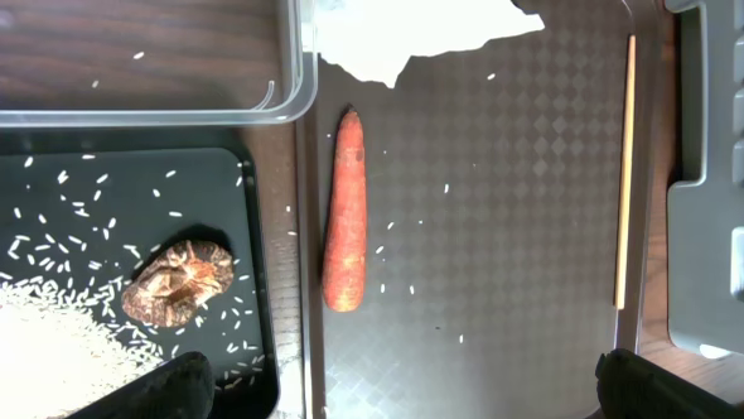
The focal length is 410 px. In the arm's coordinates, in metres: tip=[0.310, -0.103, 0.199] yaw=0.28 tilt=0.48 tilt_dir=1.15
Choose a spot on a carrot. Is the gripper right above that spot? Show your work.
Carrot: at (346, 207)
Where the gripper would land: (315, 248)
Offset right in the image ≈ 0.019 m
Offset up in the image ≈ 0.029 m
Image right, in the arm's axes = (cos(yaw), sin(yaw)) = (cos(0.28), sin(0.28)) = (0.961, 0.276)
Image up, in the arm's axes = (-sin(yaw), cos(yaw)) = (-0.276, 0.961)
Move = offset right * image right + offset up * image up = 0.019 * (0.961, 0.276) + 0.029 * (-0.276, 0.961) = (0.010, 0.033) m
New position = tip + move = (0.310, -0.103) + (0.010, 0.033) = (0.320, -0.070) m
Distance to move = sqrt(0.010^2 + 0.033^2) = 0.034 m
Lined up (within 0.02 m)? 0.034 >= 0.02, so no
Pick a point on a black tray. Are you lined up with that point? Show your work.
Black tray: at (189, 177)
Where the gripper would land: (315, 248)
Offset right in the image ≈ -0.079 m
Offset up in the image ≈ 0.049 m
Image right, in the arm's axes = (cos(yaw), sin(yaw)) = (cos(0.28), sin(0.28)) = (0.961, 0.276)
Image up, in the arm's axes = (-sin(yaw), cos(yaw)) = (-0.276, 0.961)
Move = offset right * image right + offset up * image up = -0.079 * (0.961, 0.276) + 0.049 * (-0.276, 0.961) = (-0.089, 0.025) m
New position = tip + move = (0.310, -0.103) + (-0.089, 0.025) = (0.221, -0.078) m
Distance to move = sqrt((-0.089)^2 + 0.025^2) = 0.092 m
Lined up (within 0.02 m)? 0.092 >= 0.02, so no
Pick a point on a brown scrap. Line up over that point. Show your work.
Brown scrap: at (177, 284)
Where the gripper would land: (315, 248)
Offset right in the image ≈ -0.085 m
Offset up in the image ≈ -0.018 m
Image right, in the arm's axes = (cos(yaw), sin(yaw)) = (cos(0.28), sin(0.28)) = (0.961, 0.276)
Image up, in the arm's axes = (-sin(yaw), cos(yaw)) = (-0.276, 0.961)
Move = offset right * image right + offset up * image up = -0.085 * (0.961, 0.276) + (-0.018) * (-0.276, 0.961) = (-0.077, -0.041) m
New position = tip + move = (0.310, -0.103) + (-0.077, -0.041) = (0.233, -0.144) m
Distance to move = sqrt((-0.077)^2 + (-0.041)^2) = 0.087 m
Lined up to begin with (within 0.02 m)? 0.087 >= 0.02, so no
